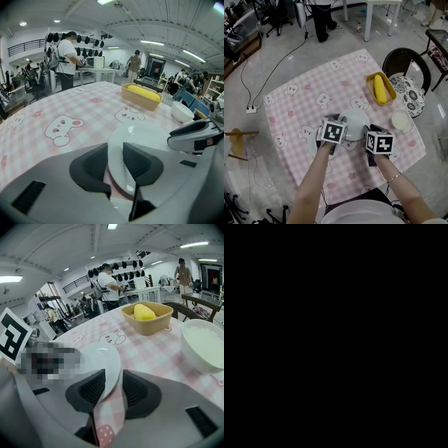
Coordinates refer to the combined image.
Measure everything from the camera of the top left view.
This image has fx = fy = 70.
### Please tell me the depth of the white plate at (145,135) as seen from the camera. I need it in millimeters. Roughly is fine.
138 millimeters

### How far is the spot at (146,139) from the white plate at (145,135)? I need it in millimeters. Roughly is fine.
11 millimeters

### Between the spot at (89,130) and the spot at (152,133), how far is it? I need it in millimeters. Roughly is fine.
151 millimeters

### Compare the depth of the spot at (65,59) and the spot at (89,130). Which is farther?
The spot at (65,59)

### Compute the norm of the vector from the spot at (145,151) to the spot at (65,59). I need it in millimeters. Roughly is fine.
1394 millimeters

